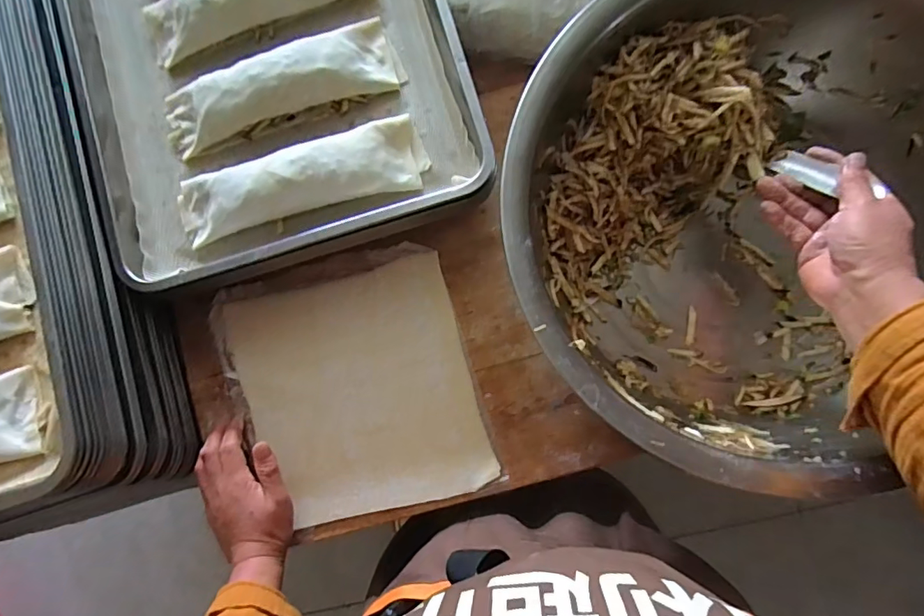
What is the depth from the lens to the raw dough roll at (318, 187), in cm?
53.0
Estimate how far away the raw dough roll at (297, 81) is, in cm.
54.4
